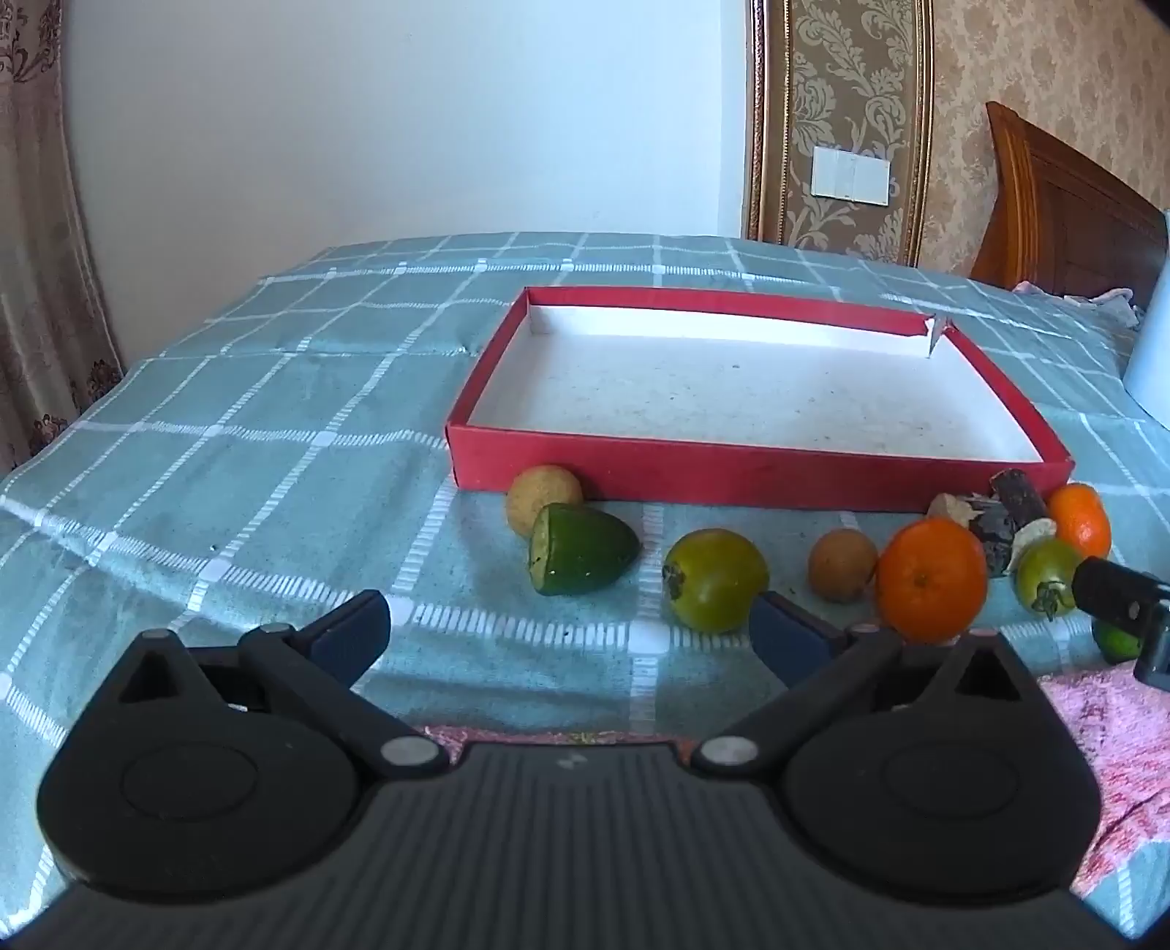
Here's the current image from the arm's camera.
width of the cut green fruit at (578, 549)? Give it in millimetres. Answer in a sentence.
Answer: The physical width of the cut green fruit at (578, 549) comes out to 39 mm.
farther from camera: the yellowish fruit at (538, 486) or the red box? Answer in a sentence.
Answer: Of the yellowish fruit at (538, 486) and the red box, the more remote from the camera is the red box.
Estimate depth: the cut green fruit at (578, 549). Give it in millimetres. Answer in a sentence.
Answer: The camera is separated from the cut green fruit at (578, 549) by 175 mm.
